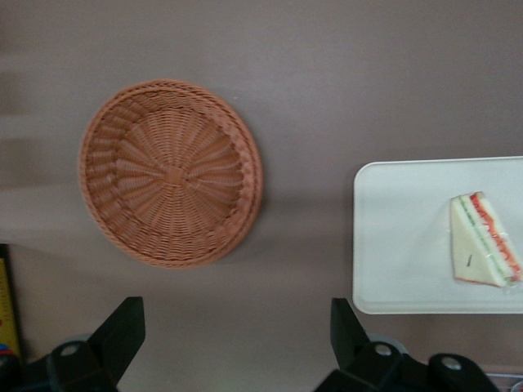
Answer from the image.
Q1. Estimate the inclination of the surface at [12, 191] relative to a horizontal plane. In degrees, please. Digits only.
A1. 0

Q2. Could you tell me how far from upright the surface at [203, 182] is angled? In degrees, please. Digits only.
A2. 89

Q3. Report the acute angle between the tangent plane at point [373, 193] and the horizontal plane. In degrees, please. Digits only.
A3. 1

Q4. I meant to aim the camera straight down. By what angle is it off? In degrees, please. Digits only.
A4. 12

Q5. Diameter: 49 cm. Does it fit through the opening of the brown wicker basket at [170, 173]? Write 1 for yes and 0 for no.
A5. 0

